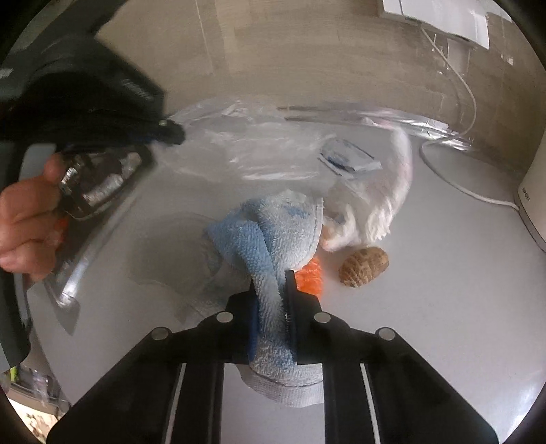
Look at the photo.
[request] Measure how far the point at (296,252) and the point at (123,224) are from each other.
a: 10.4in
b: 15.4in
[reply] a: 10.4in
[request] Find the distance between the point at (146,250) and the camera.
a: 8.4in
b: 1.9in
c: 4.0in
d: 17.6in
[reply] a: 8.4in
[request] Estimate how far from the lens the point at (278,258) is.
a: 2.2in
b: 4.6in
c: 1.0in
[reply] b: 4.6in
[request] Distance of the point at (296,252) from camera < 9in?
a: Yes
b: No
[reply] a: Yes
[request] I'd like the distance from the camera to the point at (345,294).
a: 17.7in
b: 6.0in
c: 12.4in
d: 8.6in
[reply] b: 6.0in
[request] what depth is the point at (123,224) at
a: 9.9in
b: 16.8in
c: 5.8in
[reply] a: 9.9in
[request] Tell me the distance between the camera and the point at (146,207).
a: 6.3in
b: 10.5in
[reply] b: 10.5in
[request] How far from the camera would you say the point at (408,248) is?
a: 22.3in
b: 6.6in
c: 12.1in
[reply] b: 6.6in
